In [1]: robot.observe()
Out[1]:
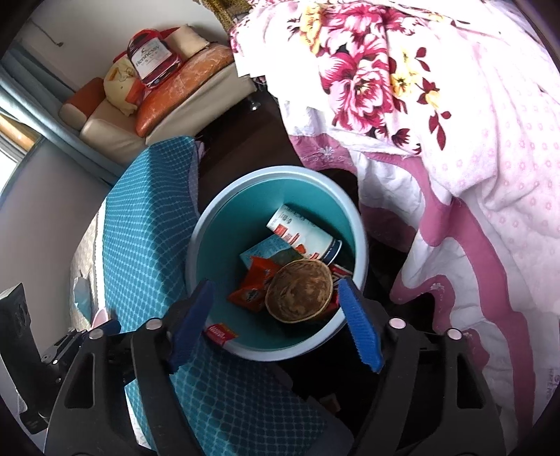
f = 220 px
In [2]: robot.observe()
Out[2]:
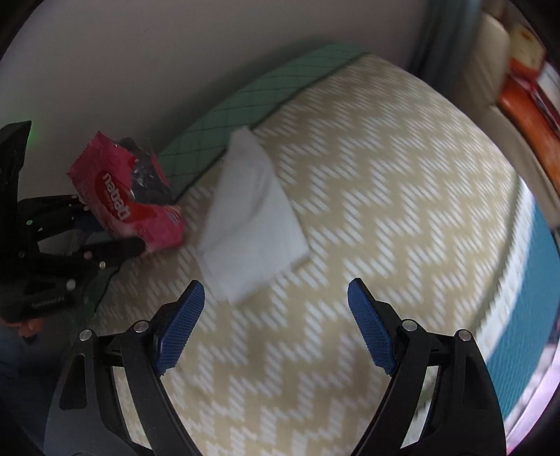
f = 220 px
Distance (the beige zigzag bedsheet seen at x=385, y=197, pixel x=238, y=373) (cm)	22.3
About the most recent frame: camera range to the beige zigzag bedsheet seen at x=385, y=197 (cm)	19.8
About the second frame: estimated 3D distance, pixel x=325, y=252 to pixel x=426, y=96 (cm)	31.0
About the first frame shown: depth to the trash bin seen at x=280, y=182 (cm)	29.0
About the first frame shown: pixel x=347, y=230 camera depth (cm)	24.6
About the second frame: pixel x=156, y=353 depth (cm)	6.0
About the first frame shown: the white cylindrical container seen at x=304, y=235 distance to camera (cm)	31.5
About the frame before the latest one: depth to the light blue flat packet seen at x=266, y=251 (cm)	35.5
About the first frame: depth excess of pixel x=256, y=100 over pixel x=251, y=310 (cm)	78.7
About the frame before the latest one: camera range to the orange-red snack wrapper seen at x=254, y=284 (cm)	33.1
